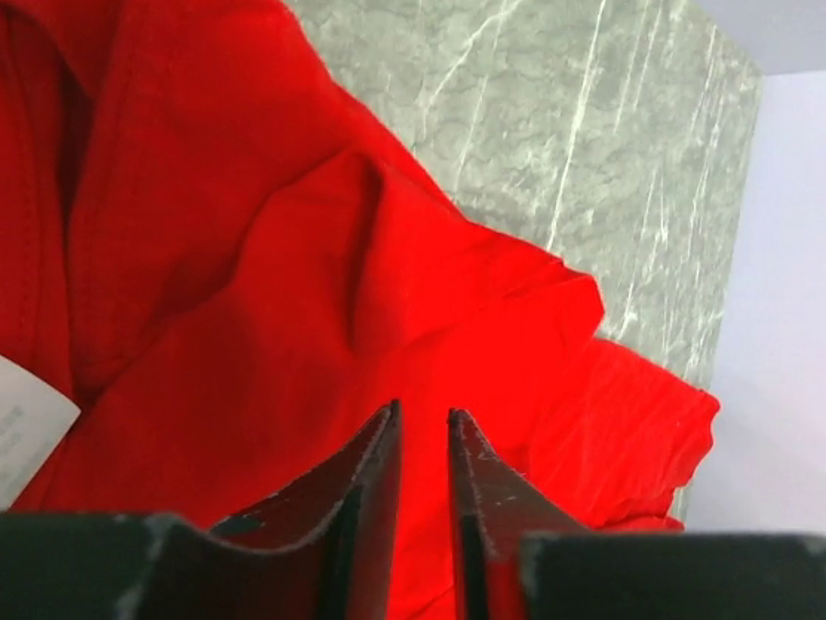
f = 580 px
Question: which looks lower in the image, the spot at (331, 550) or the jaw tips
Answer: the spot at (331, 550)

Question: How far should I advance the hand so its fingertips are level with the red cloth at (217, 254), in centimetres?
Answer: ~2 centimetres

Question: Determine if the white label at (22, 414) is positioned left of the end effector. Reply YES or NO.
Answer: YES

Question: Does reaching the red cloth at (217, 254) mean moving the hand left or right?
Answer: left

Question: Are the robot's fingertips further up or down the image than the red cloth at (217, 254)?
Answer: down

